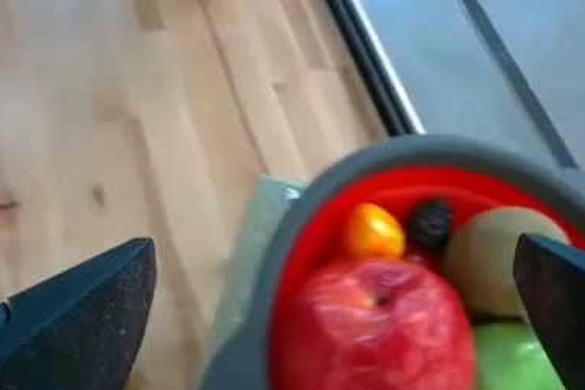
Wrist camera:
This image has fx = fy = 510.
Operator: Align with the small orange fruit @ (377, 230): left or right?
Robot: Right.
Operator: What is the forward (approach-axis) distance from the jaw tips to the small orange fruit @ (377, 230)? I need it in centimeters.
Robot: 10.7 centimeters.
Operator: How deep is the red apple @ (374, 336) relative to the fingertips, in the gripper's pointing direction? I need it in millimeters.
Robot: 42 millimeters.
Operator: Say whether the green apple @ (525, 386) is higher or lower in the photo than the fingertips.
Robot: Lower.
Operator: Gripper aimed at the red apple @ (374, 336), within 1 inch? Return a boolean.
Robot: False
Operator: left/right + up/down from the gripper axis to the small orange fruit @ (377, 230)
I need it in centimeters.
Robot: Right: 2.3 centimeters, down: 4.6 centimeters.
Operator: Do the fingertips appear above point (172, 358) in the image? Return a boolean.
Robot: True.
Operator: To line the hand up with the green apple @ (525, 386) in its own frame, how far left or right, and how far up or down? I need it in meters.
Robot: Right: 0.080 meters, down: 0.096 meters.
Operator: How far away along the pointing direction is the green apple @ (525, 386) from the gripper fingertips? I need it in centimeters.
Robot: 6.6 centimeters.
